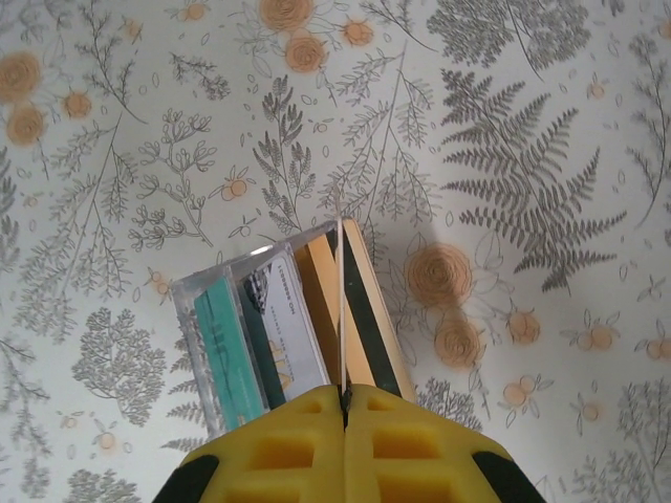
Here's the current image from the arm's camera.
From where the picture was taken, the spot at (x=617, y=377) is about 232 mm away.
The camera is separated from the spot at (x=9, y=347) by 257 mm.
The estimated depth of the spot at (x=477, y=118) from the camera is 264 mm.
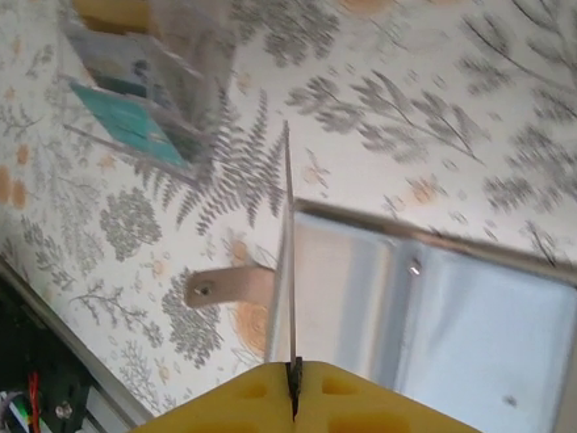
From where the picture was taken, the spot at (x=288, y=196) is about 276 mm away.
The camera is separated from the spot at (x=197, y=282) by 275 mm.
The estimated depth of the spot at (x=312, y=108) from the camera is 268 mm.
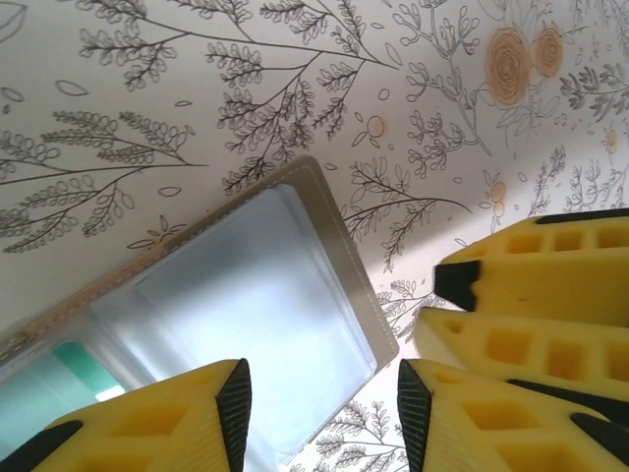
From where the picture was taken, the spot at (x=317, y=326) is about 155 mm away.
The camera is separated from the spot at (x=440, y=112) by 178 mm.
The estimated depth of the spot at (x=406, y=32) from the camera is 160 mm.
